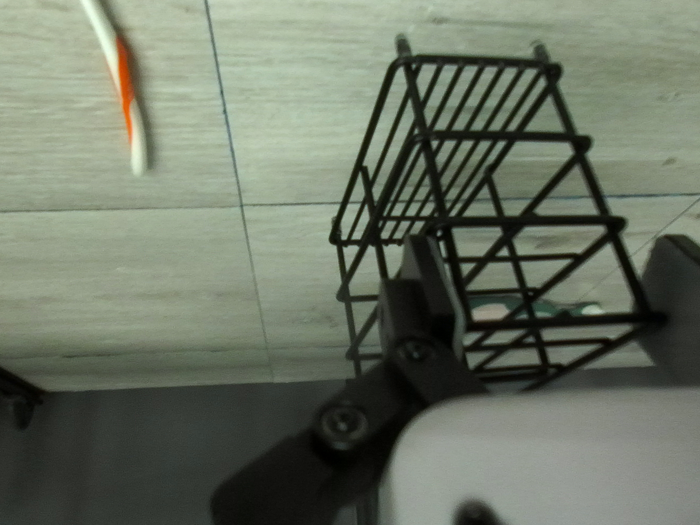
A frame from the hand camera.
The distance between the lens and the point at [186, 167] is 0.323 m.
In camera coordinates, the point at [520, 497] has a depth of 0.071 m.
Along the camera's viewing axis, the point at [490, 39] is 0.250 m out.
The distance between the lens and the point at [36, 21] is 0.224 m.
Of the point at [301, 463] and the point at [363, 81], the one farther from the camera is the point at [363, 81].
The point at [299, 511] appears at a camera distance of 0.090 m.
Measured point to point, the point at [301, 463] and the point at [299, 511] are 0.009 m apart.
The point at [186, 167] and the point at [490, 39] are 0.180 m apart.
